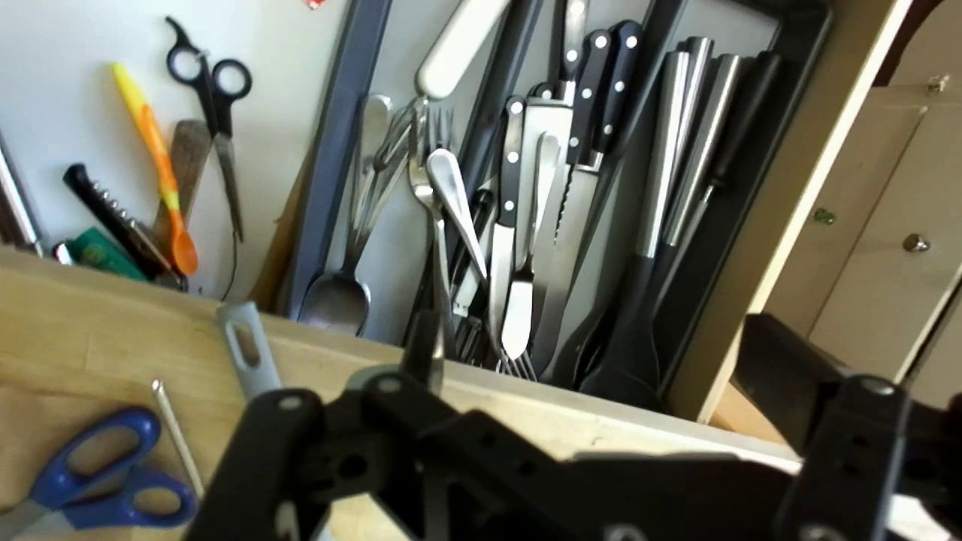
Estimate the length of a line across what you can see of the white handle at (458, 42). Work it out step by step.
Real size ~ 3.0 cm
Endpoints: (441, 31), (476, 54)
Apparent size = sqrt((476 - 441)**2 + (54 - 31)**2) = 42 px
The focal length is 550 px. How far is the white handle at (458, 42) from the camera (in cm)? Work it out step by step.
Distance from the camera = focal length * real size / apparent size = 550 * 3.0 / 42 = 39.3 cm
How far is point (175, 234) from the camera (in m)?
0.446
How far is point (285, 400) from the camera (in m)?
0.106
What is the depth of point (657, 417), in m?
0.343
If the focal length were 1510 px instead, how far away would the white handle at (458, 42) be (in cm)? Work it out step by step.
Distance from the camera = focal length * real size / apparent size = 1510 * 3.0 / 42 = 107.9 cm
